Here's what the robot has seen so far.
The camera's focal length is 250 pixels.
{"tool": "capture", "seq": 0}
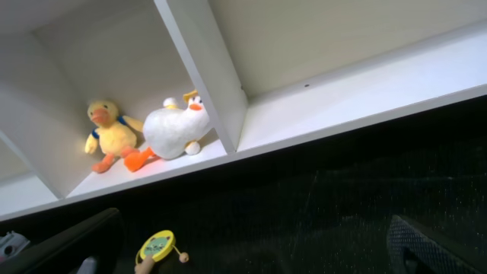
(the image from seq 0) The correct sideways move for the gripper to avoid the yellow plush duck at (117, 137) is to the right.
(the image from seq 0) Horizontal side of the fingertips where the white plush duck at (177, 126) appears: left
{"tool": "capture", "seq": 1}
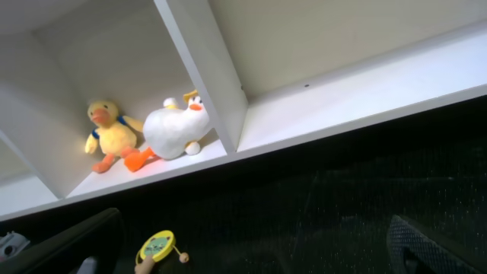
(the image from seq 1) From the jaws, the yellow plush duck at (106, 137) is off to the left as seen in the photo.
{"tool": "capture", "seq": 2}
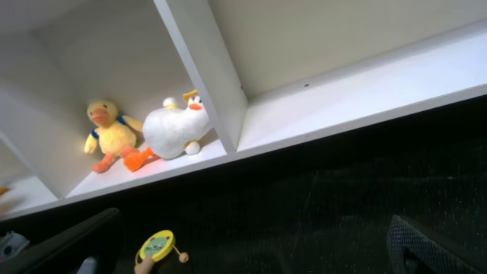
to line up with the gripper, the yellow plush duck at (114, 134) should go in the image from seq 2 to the right.
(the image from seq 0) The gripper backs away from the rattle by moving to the right.
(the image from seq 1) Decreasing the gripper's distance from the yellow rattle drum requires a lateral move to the left.
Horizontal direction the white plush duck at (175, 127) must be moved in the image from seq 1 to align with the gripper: right.
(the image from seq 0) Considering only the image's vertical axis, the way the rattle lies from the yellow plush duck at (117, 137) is down.
